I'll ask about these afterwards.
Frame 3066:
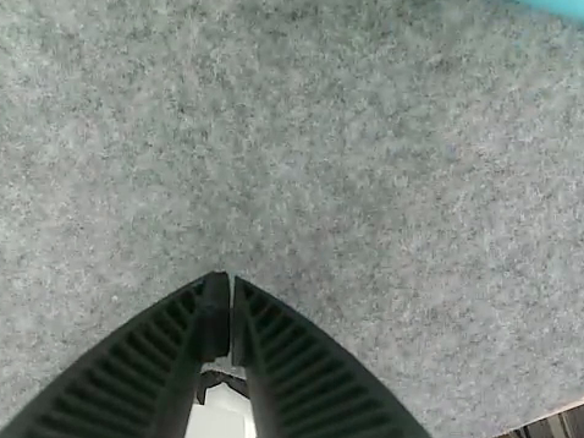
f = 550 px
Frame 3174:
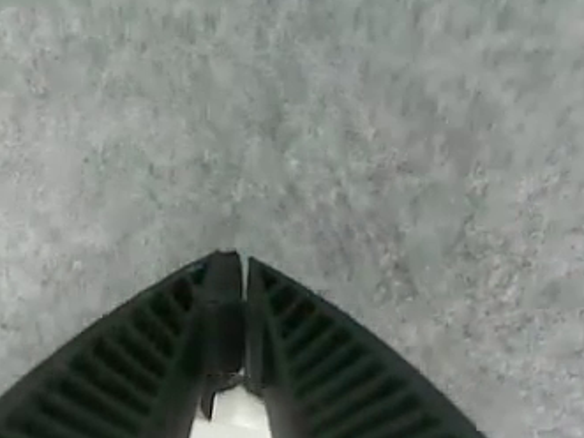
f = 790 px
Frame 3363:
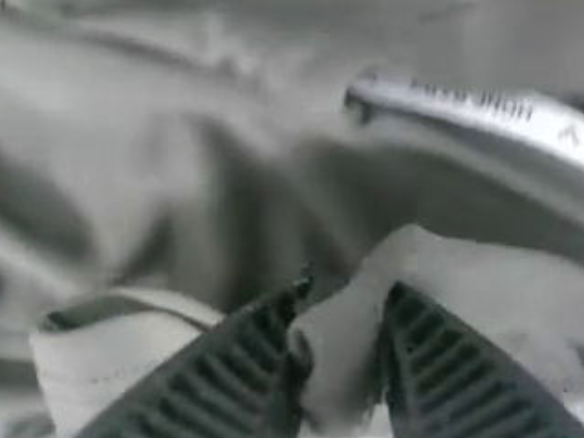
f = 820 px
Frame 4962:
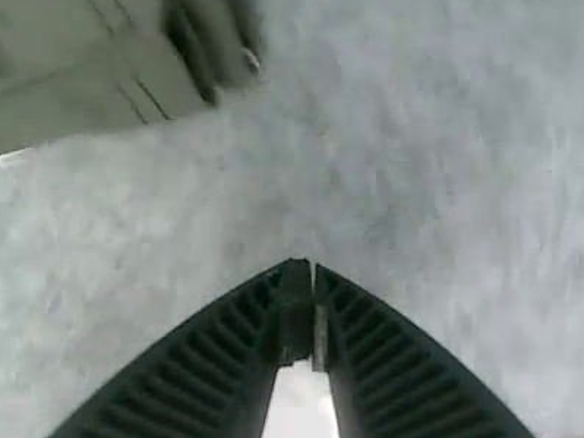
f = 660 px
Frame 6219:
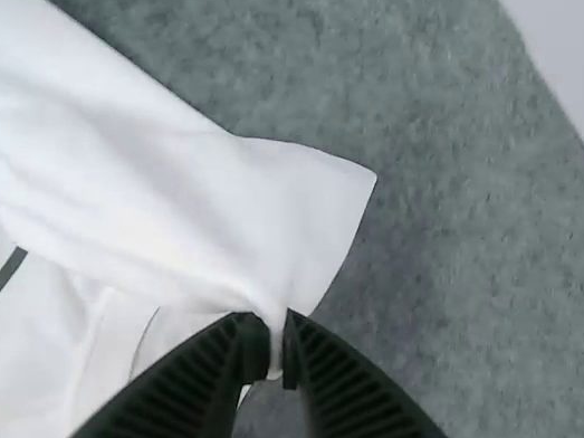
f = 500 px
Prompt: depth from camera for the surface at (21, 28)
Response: 15.8 cm

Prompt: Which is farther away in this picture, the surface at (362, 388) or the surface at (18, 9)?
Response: the surface at (18, 9)

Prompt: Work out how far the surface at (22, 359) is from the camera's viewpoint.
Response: 16.9 cm

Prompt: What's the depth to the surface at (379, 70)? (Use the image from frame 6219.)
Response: 23.8 cm

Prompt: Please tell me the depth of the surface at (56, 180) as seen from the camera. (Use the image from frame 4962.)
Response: 21.3 cm

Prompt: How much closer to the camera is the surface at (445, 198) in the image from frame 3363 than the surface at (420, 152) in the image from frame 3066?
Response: 5.6 cm

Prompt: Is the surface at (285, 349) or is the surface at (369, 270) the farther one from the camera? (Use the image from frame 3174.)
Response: the surface at (369, 270)

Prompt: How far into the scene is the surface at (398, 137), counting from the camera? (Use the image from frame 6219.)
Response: 24.5 cm

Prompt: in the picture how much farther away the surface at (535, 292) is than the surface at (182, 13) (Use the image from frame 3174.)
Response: 3.2 cm

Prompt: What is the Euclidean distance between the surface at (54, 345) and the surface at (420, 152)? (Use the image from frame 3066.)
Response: 18.2 cm

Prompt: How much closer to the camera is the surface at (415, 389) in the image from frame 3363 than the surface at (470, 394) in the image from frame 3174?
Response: 14.9 cm

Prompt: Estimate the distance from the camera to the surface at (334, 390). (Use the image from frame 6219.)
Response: 9.7 cm

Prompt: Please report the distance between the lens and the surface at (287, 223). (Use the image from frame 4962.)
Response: 20.9 cm

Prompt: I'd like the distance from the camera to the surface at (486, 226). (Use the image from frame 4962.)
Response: 20.2 cm

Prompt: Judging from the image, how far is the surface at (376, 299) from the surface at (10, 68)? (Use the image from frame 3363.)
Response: 9.1 cm

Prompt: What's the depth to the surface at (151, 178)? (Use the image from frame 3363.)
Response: 17.9 cm

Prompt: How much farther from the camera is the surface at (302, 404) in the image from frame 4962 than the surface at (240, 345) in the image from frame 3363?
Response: 12.8 cm

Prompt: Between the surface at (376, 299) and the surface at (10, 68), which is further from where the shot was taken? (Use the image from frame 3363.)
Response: the surface at (10, 68)

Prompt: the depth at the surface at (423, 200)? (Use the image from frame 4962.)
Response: 20.1 cm

